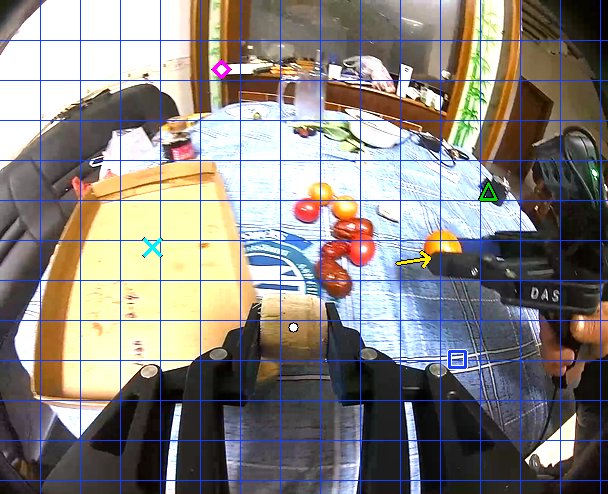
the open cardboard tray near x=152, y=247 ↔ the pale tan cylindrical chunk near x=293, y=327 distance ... 8.0 inches.
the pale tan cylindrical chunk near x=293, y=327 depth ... 3.8 inches.
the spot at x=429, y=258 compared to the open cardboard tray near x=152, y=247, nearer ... The spot at x=429, y=258.
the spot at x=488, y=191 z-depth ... 15.8 inches.
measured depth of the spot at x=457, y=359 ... 6.5 inches.
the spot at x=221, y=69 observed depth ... 38.1 inches.
